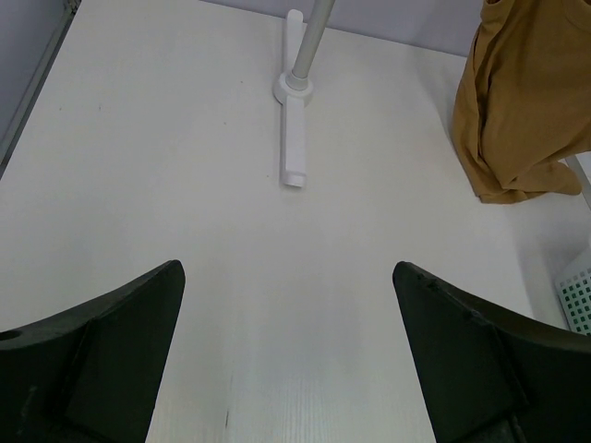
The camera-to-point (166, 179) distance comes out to 46.5 centimeters.
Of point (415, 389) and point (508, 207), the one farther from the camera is point (508, 207).
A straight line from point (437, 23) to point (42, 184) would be 71.4 centimeters long.
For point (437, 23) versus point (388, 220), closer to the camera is point (388, 220).
